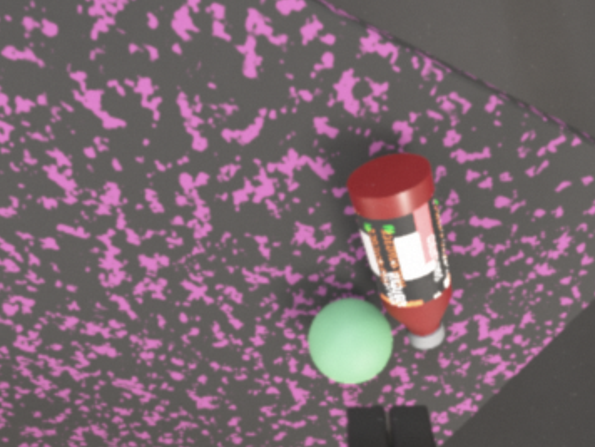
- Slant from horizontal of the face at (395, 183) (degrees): 90 degrees
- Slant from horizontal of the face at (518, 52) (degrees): 0 degrees
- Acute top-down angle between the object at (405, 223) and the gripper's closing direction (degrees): 76 degrees
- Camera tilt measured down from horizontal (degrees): 57 degrees
